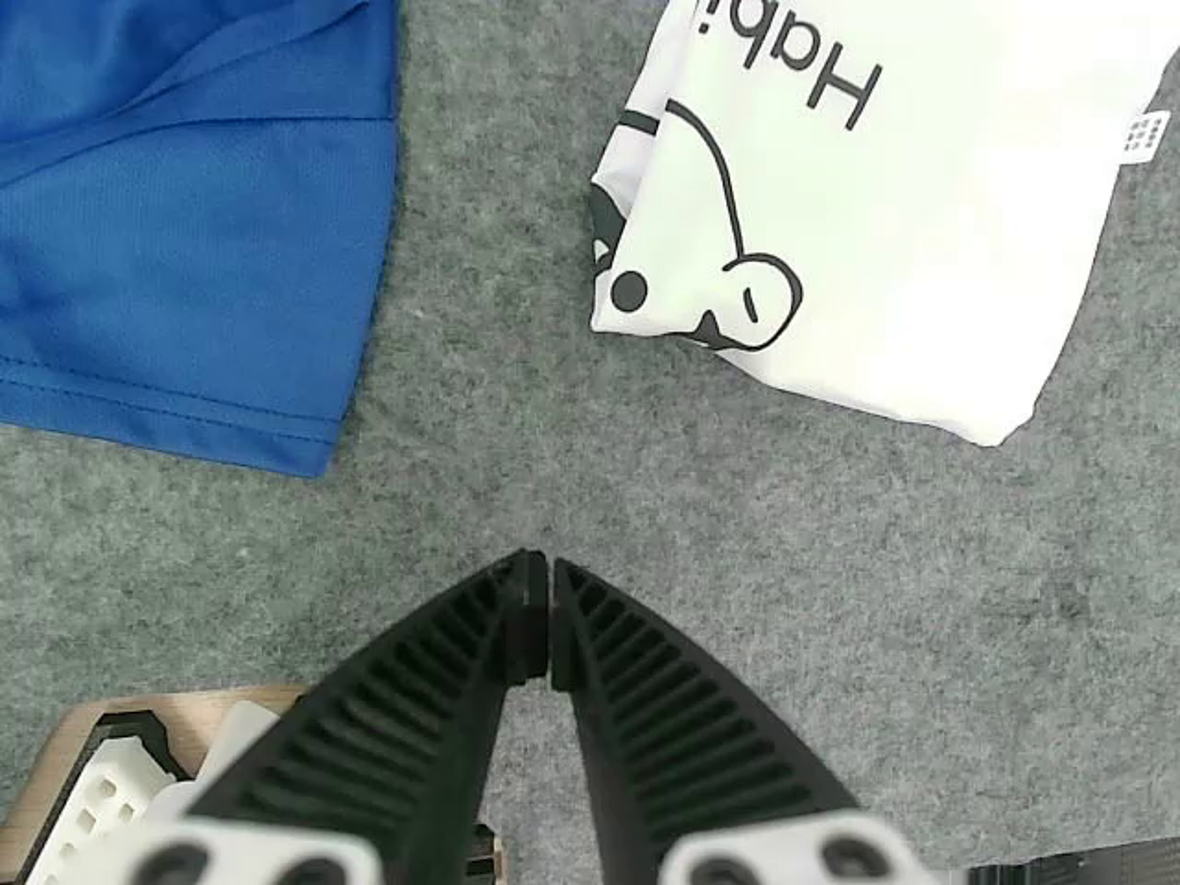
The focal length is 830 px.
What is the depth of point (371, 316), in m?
0.235
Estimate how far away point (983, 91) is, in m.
0.233
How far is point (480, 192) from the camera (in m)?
0.238
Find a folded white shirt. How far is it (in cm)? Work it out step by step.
Pixel: (904, 203)
Opposite edges: (630, 98), (1100, 229)
Size in the image = sqrt((1100 - 630)^2 + (229 - 98)^2) = 488 px
True size: about 14.1 cm
Depth = focal length * true size / size in the image = 830 * 14.1 / 488 = 24.0 cm
